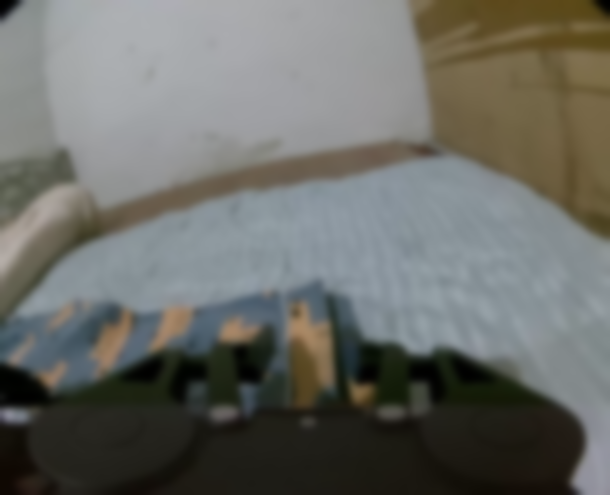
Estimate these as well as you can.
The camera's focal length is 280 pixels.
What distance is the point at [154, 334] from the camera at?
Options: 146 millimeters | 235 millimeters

235 millimeters

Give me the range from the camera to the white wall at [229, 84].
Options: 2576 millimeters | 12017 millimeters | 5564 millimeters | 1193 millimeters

1193 millimeters

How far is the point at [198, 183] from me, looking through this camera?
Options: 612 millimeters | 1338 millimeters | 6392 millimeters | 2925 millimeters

1338 millimeters

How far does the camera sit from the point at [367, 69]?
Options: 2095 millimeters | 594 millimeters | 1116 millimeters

1116 millimeters

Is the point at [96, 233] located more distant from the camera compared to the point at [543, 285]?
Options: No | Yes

Yes

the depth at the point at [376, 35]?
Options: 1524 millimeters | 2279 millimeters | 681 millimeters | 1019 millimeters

1019 millimeters

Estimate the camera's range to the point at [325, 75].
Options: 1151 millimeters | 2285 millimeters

1151 millimeters

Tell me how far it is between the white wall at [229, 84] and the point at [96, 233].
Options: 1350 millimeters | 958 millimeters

958 millimeters

